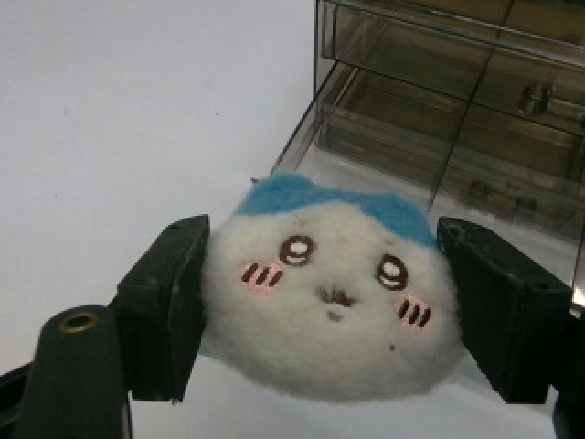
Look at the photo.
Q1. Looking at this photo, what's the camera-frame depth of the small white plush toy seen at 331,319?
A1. 0.070m from the camera.

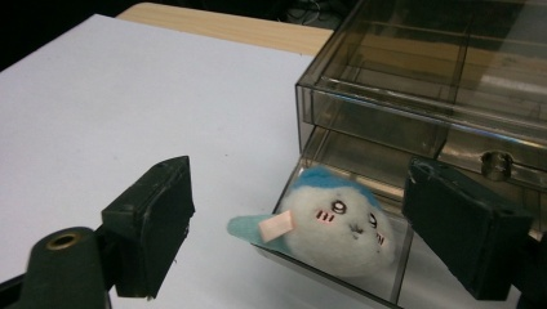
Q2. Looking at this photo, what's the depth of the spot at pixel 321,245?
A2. 0.133m from the camera.

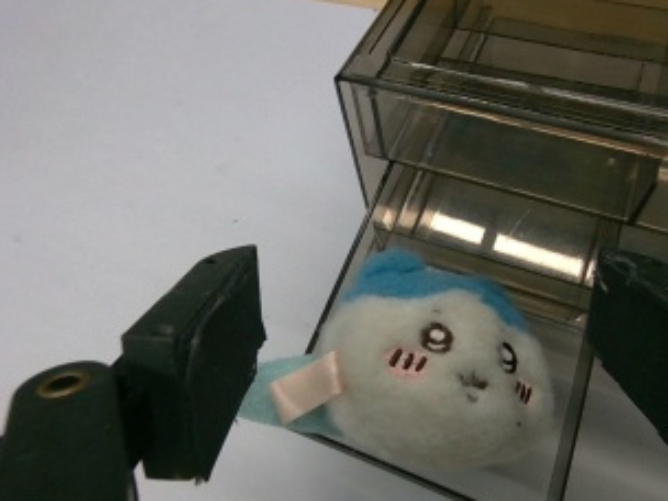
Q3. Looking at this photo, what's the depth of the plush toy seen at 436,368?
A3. 0.111m from the camera.

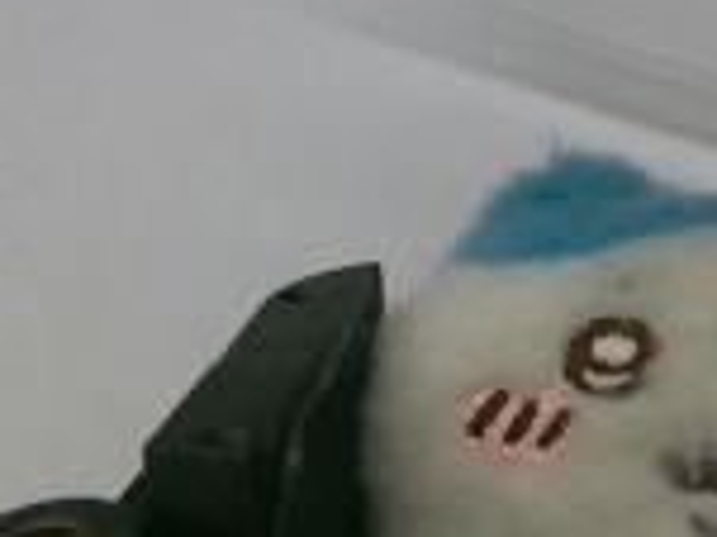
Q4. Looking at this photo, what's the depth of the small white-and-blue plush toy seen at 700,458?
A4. 0.068m from the camera.

